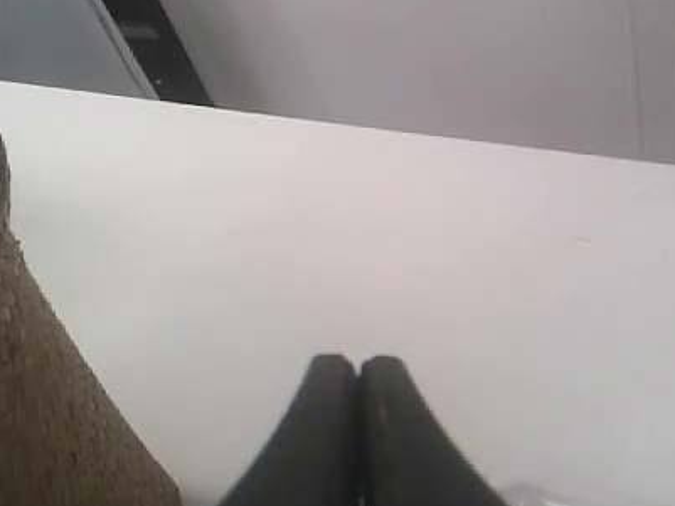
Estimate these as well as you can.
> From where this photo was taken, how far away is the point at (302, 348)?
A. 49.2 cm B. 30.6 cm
A.
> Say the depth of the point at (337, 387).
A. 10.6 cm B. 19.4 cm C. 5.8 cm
A.
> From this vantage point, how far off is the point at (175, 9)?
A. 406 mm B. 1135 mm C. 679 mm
B.
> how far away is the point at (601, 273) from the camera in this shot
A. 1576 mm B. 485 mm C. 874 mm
B.
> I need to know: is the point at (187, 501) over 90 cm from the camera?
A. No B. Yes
A.
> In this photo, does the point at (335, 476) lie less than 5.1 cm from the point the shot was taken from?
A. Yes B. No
B.
